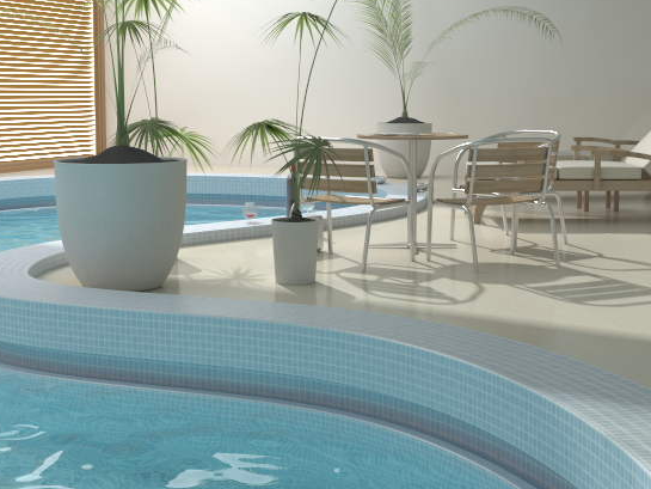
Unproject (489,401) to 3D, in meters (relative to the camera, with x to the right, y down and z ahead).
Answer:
(0.53, 0.50, 3.46)

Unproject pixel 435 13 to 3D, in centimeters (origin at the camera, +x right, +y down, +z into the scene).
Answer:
(137, -287, 1306)

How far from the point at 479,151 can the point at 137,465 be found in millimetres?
2958

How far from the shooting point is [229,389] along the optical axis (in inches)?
175

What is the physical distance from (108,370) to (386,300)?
132 cm

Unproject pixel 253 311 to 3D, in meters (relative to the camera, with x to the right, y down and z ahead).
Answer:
(-0.30, 0.27, 4.39)

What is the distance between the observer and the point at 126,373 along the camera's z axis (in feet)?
15.1

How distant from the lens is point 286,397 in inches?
171

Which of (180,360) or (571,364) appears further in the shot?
(180,360)

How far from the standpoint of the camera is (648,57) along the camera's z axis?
39.8 ft

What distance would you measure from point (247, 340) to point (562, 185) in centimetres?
431

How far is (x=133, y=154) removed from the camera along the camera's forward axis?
205 inches

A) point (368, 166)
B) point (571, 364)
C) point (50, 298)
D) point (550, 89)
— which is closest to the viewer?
point (571, 364)

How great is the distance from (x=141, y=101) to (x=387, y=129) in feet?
14.2

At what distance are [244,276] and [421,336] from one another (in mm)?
1940

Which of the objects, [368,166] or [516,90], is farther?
[516,90]

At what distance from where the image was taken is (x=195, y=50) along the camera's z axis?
47.4 ft

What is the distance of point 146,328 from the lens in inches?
174

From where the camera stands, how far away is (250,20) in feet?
46.2

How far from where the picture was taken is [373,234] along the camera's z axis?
7387mm

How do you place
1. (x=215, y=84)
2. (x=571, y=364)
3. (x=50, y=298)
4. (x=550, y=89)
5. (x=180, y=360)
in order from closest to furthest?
(x=571, y=364) < (x=180, y=360) < (x=50, y=298) < (x=550, y=89) < (x=215, y=84)

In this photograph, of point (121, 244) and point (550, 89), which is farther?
point (550, 89)

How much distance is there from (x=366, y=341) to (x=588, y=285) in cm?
189
